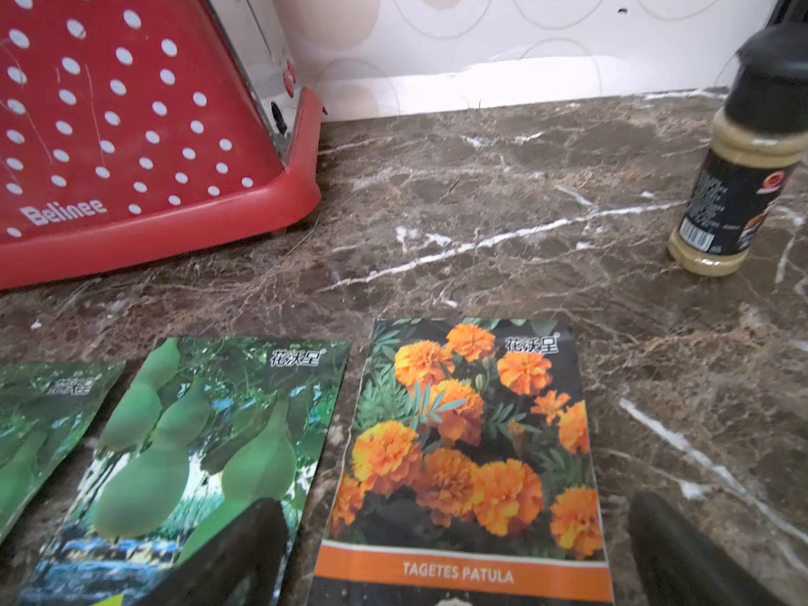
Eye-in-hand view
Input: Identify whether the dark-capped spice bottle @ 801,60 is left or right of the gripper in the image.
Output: right
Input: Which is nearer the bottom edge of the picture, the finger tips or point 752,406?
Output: the finger tips
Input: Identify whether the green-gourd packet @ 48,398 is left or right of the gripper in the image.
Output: left
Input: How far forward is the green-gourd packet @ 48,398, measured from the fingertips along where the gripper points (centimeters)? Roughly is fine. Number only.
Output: 9
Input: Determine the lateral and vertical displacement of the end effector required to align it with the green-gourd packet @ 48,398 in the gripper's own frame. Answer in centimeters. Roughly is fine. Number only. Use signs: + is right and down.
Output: (-23, 4)
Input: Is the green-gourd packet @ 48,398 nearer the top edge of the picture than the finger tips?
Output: yes
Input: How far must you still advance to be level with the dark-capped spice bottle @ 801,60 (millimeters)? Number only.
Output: 98
